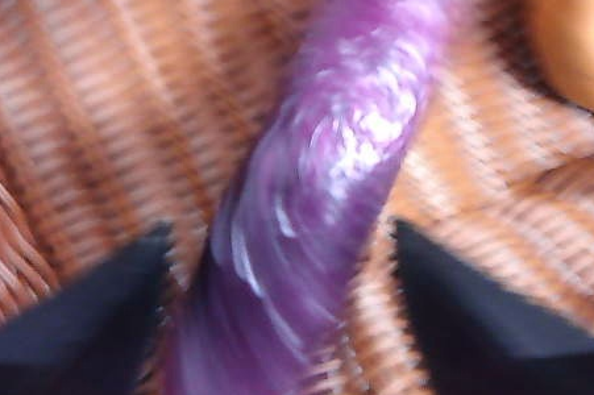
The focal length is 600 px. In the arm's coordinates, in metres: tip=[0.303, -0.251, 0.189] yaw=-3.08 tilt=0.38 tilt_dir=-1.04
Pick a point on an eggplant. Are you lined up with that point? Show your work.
Eggplant: at (331, 157)
Where the gripper would land: (281, 238)
Gap right in the picture ≈ 0.013 m
Gap up in the picture ≈ 0.020 m
Picture right, in the arm's axes = (cos(yaw), sin(yaw)) = (cos(-3.08), sin(-3.08)) = (-0.998, -0.062)
Picture up, in the arm's axes = (-sin(yaw), cos(yaw)) = (0.062, -0.998)
Move = gap right × picture right + gap up × picture up = 0.013 × (-0.998, -0.062) + 0.020 × (0.062, -0.998) = (-0.012, -0.021) m
New position = tip + move = (0.303, -0.251) + (-0.012, -0.021) = (0.291, -0.272) m
Length of the move = √((-0.012)² + (-0.021)²) = 0.024 m
Lined up (within 0.02 m)? 0.024 ≥ 0.02, so no
